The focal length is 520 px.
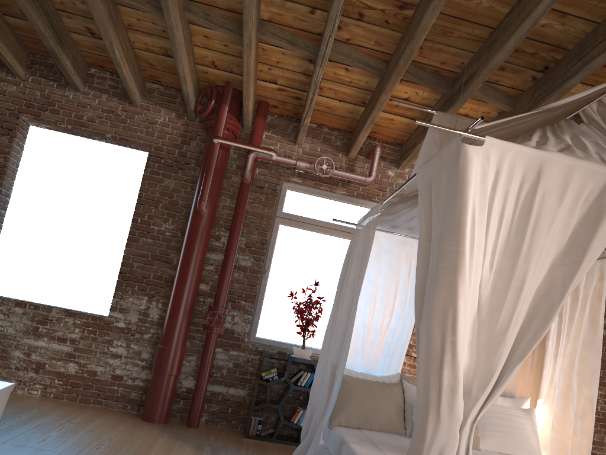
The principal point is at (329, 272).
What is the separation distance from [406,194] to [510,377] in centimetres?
180

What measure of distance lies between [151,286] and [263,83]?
233 centimetres

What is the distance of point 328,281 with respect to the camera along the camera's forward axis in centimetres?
573

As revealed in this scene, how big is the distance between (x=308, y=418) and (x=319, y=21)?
3112 millimetres

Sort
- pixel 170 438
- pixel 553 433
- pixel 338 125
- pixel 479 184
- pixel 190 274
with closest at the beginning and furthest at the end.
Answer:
pixel 479 184 → pixel 553 433 → pixel 170 438 → pixel 190 274 → pixel 338 125

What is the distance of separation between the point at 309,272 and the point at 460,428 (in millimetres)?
3677

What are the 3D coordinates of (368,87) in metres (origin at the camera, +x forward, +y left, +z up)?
(4.82, -0.36, 1.70)

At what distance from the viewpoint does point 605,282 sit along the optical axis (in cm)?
393

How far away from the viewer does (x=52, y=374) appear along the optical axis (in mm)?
5147

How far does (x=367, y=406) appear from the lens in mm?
3963

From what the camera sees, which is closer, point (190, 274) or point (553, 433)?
point (553, 433)

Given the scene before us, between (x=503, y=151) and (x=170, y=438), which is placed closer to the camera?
(x=503, y=151)

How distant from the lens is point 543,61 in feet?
13.1

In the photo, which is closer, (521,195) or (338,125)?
(521,195)

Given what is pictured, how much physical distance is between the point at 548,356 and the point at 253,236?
311 cm

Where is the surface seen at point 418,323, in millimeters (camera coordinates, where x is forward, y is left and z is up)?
(2455, -420, -237)

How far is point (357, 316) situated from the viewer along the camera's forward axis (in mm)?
4373

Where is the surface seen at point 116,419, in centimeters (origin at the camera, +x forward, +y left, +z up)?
(483, 196, -135)

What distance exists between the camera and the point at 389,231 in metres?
4.42

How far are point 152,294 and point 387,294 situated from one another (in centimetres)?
248

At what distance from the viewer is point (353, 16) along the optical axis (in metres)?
3.87

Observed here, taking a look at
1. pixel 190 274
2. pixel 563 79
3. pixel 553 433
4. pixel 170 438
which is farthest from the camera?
pixel 190 274

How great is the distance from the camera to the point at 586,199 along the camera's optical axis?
2.31 metres
